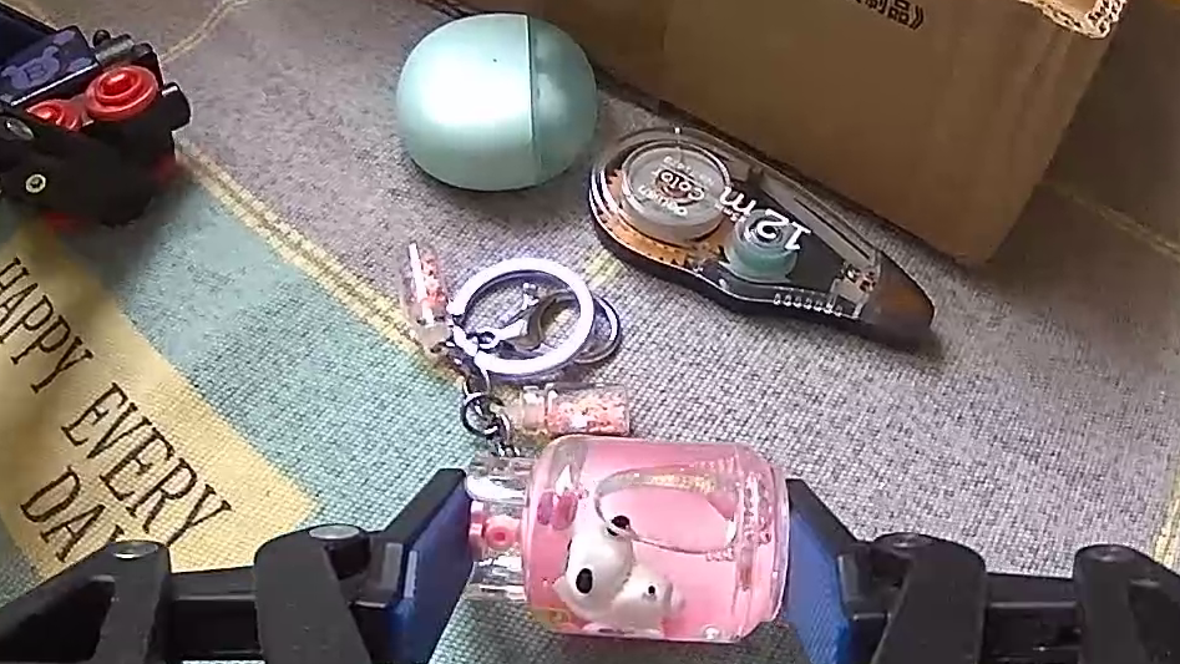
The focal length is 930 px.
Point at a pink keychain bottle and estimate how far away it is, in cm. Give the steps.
Location: (608, 536)
Opposite edges: (620, 635), (631, 439)
Apparent size = sqrt((631 - 620)**2 + (635 - 439)**2) = 196 px
Real size ~ 2.8 cm
Depth = focal length * real size / apparent size = 930 * 2.8 / 196 = 13.3 cm
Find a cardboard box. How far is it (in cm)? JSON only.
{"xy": [920, 80], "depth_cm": 19.1}
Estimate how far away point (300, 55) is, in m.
0.252
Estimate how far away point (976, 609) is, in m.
0.078
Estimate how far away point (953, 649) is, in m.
0.071
